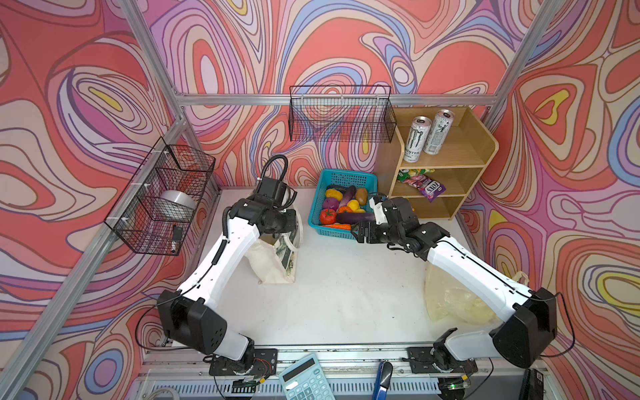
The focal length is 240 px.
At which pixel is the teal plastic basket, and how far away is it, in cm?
(368, 180), 117.2 cm
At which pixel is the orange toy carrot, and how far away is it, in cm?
(337, 225), 100.2 cm
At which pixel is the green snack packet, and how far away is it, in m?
(403, 174), 0.972 m
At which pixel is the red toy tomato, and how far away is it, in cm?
(327, 216), 104.8 cm
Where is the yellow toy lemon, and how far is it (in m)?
(354, 205), 1.102 m
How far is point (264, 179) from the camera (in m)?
0.610
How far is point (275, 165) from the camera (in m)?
1.186
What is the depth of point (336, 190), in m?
1.169
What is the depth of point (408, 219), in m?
0.608
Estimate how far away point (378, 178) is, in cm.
113.3
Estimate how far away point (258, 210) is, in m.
0.530
